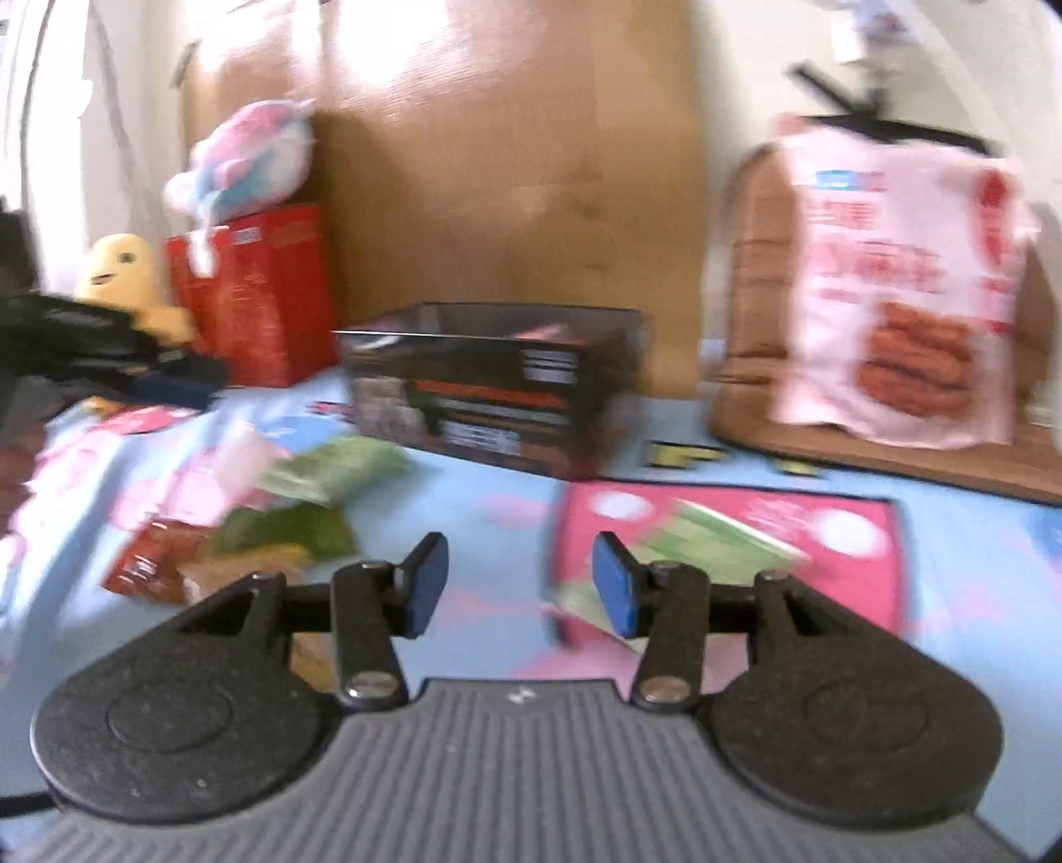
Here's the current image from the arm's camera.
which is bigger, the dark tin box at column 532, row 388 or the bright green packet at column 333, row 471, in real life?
the dark tin box

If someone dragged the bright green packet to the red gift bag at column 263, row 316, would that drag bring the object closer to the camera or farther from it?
farther

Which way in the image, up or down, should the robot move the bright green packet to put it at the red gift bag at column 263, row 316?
up

